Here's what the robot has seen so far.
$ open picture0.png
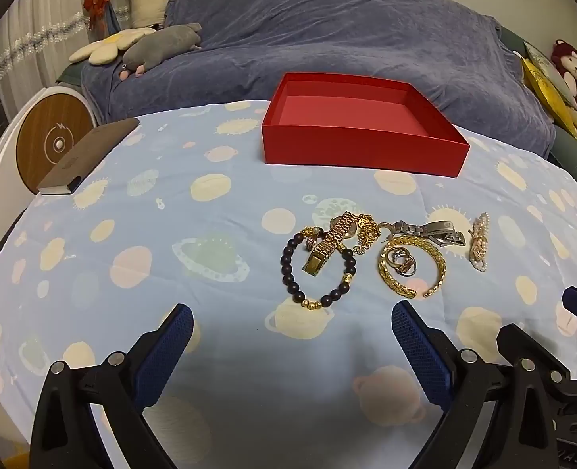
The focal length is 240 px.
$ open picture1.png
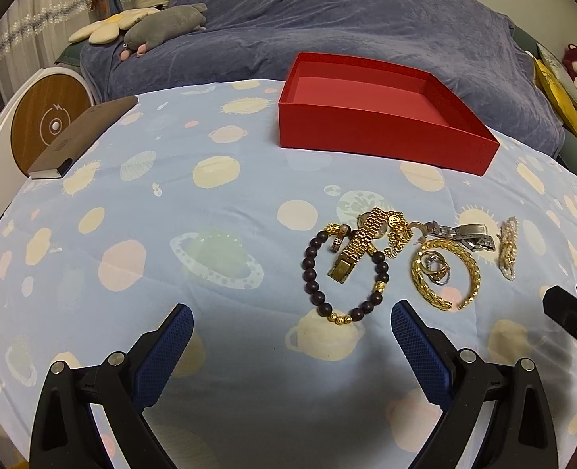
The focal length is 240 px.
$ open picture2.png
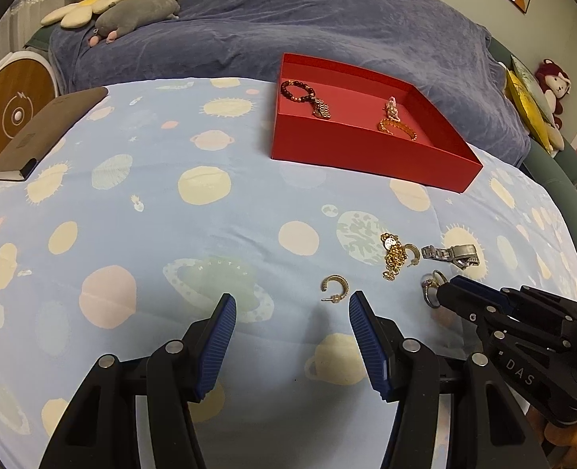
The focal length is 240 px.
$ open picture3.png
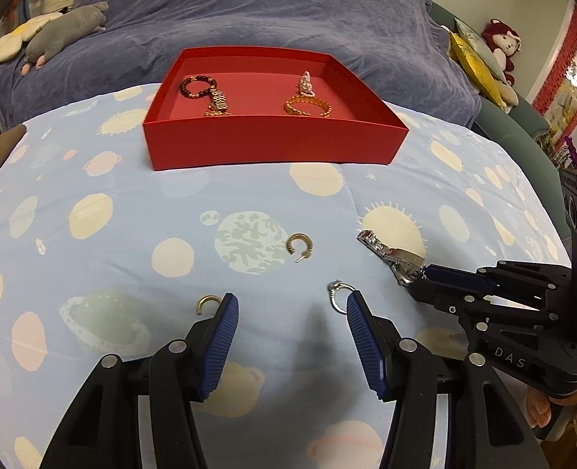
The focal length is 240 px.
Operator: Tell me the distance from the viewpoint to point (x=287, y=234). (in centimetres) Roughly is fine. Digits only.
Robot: 18
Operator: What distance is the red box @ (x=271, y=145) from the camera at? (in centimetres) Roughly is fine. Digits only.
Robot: 20
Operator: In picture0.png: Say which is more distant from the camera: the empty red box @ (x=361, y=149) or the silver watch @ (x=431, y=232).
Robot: empty red box
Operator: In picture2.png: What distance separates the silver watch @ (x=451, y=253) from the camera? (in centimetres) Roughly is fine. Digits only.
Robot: 19
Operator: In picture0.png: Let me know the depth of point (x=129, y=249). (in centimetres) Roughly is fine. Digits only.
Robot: 20
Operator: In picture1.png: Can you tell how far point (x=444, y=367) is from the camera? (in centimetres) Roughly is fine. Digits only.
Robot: 6
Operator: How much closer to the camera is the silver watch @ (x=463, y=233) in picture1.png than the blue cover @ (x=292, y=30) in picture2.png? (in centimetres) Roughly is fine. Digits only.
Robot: 50
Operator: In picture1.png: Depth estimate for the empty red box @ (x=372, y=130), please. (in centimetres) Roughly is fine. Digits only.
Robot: 20
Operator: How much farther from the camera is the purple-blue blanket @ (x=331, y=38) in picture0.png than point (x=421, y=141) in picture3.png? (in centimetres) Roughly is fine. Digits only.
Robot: 53
